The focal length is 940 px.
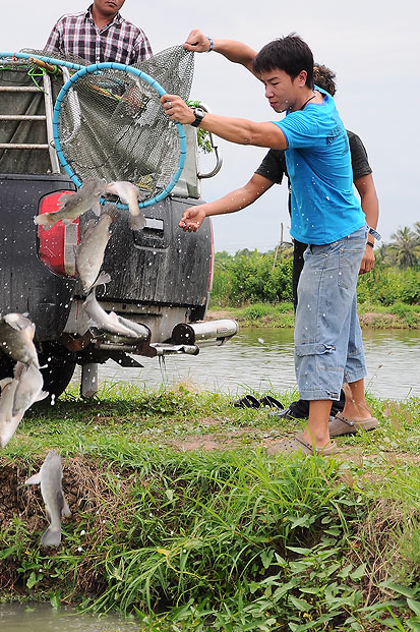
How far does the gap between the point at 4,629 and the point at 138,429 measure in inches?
72.7

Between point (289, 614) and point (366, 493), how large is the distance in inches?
24.4

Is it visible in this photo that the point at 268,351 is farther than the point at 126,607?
Yes

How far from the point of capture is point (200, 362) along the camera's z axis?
12.8 m

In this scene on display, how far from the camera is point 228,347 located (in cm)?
1624

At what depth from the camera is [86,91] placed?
5408 mm

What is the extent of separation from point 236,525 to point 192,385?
4.41 meters

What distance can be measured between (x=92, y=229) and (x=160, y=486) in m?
1.33

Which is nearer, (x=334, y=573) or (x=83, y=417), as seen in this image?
(x=334, y=573)

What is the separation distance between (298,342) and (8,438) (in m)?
1.70

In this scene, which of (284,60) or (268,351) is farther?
(268,351)

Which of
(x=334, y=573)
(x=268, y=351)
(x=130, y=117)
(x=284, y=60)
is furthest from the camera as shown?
(x=268, y=351)

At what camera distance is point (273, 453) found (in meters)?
4.73

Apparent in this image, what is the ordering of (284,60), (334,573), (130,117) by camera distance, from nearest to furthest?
(334,573)
(284,60)
(130,117)

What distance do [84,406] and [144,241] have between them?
164cm

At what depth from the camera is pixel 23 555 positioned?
451 cm

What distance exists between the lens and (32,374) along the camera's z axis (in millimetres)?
3938

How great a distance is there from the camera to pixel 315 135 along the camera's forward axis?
4.53 metres

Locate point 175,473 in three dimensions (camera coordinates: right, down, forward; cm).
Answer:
(-17, 76, 454)

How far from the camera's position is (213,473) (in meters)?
4.40

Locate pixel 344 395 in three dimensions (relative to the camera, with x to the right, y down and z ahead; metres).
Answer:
(0.86, 0.51, 6.03)

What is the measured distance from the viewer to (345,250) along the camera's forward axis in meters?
4.84

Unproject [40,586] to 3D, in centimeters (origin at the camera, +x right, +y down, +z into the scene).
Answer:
(-81, 130, 447)
